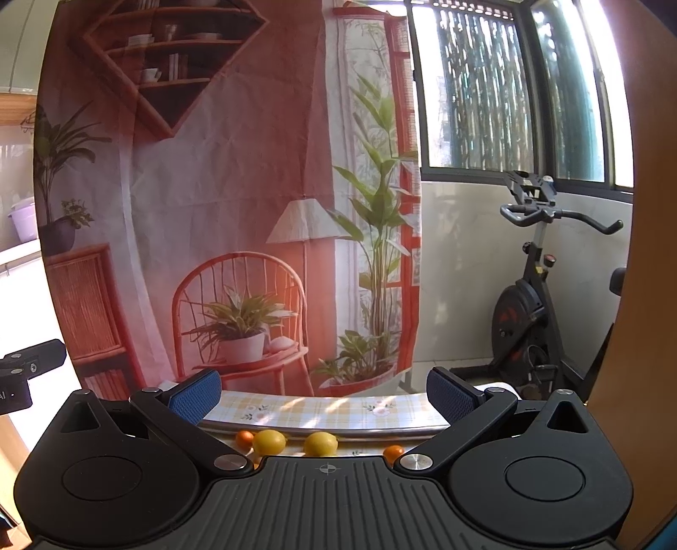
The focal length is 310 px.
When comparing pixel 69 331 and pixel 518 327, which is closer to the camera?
pixel 69 331

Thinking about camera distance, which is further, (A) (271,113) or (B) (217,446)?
(A) (271,113)

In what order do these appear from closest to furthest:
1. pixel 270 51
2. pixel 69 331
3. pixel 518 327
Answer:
1. pixel 69 331
2. pixel 270 51
3. pixel 518 327

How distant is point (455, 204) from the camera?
1.42 meters

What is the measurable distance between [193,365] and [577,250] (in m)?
1.58

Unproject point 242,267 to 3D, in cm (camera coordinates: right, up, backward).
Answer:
(-22.5, 7.7, -84.4)

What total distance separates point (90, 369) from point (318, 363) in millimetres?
743

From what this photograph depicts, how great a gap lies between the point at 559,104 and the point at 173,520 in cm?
209.5

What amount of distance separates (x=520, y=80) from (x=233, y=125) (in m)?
1.71

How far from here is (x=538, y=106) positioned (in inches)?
49.20

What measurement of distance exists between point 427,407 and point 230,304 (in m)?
0.58

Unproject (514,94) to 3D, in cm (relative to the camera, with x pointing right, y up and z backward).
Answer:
(109.9, 116.8, -130.0)

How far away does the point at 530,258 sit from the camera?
3.653 feet

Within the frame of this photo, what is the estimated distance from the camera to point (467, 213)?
1424mm

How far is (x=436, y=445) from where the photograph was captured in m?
0.06

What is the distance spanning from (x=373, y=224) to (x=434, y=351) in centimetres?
96.0

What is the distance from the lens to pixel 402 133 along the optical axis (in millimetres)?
985

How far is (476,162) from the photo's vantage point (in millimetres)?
1453

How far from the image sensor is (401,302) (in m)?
1.17

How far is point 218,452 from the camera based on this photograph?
0.06m

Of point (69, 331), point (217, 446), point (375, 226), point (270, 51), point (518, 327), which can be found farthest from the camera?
point (518, 327)

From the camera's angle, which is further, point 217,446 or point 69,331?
point 69,331

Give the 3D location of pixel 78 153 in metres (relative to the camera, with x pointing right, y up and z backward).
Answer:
(-0.605, 0.350, -0.540)
